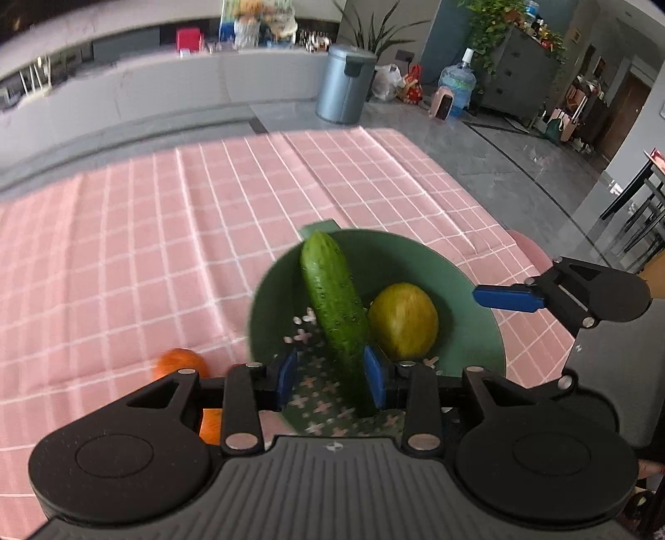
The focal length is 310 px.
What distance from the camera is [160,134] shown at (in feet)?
3.730

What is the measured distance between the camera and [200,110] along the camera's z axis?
1.316 metres

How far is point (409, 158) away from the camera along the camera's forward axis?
0.525 m

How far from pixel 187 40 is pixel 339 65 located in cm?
79.6

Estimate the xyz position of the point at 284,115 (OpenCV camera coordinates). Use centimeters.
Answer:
(-25.2, -81.9, 139.9)

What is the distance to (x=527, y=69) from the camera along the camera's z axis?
186.2 cm

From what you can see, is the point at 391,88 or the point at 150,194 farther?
the point at 391,88

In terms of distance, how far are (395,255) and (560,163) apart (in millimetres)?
3001

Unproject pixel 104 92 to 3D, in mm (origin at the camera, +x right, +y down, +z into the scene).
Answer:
(-1073, -867, 944)

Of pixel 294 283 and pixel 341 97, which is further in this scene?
pixel 341 97

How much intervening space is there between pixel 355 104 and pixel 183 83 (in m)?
0.869

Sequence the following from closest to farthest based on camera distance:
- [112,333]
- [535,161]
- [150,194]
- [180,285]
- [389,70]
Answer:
[112,333]
[180,285]
[150,194]
[389,70]
[535,161]

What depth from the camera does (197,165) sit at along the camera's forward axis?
394 mm

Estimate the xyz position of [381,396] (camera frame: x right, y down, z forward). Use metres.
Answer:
(0.017, 0.042, 0.104)

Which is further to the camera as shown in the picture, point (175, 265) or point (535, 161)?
point (535, 161)

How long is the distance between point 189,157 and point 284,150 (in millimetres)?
149

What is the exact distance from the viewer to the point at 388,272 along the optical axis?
283mm

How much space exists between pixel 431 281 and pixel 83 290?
0.353m

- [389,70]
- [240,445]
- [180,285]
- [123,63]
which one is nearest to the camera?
[240,445]

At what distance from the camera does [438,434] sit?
61mm

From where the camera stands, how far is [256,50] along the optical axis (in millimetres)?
1231

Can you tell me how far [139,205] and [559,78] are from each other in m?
3.950

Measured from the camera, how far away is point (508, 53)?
166.5 cm
